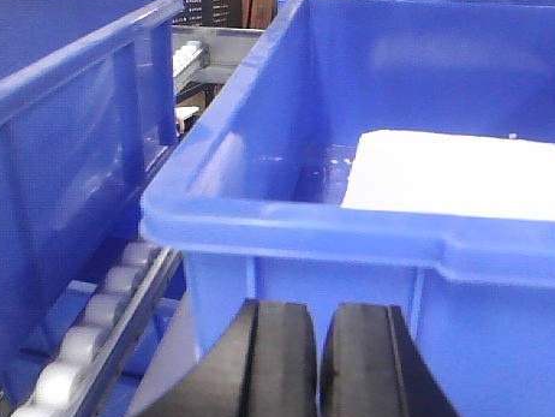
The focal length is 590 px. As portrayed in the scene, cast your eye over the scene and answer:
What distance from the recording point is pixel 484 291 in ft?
0.73

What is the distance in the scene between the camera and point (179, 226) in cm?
21.1

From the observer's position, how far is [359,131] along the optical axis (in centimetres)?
66.9

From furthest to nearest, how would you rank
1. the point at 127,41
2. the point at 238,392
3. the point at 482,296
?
the point at 127,41, the point at 482,296, the point at 238,392

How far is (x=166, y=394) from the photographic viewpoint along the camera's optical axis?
85 mm

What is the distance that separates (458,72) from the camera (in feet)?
2.06

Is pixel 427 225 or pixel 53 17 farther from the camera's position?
pixel 53 17

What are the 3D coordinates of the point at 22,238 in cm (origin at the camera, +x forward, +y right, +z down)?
(38.3, -16.0, 1.9)

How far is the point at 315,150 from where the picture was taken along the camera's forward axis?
65.2 centimetres

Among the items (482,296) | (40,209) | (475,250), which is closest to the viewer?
(475,250)

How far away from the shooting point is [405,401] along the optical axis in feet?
0.28

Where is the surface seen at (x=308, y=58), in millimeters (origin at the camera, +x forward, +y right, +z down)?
(610, 32, -154)

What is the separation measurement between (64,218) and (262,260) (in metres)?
0.25

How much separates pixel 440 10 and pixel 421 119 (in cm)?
11.5

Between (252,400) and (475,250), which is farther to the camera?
(475,250)

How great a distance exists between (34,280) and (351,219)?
274 millimetres

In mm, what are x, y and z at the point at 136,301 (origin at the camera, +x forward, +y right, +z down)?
(465, -109, 72)

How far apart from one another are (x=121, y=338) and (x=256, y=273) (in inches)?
9.15

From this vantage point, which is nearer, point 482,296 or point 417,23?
point 482,296

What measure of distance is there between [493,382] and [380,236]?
10.0 centimetres

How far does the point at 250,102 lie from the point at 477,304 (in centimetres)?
17.9

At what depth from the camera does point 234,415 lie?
7.9 cm

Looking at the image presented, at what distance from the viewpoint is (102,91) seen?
0.47m
